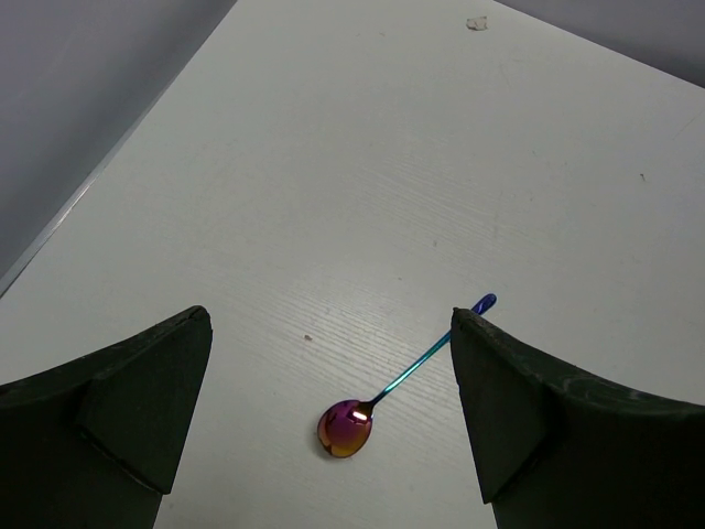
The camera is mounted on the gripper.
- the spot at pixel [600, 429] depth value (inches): 2.4
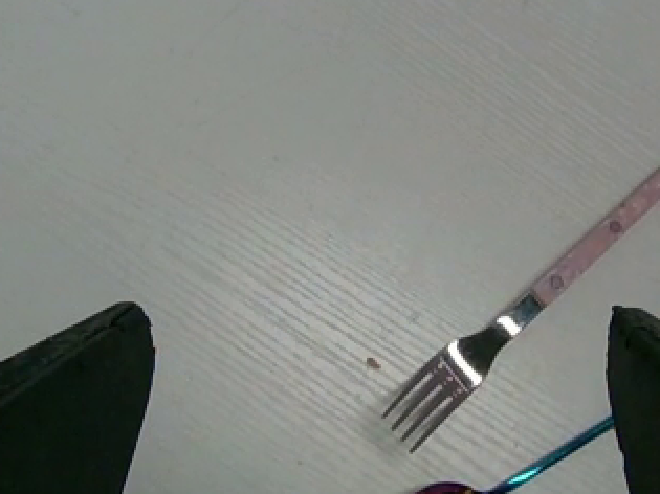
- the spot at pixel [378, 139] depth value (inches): 16.0
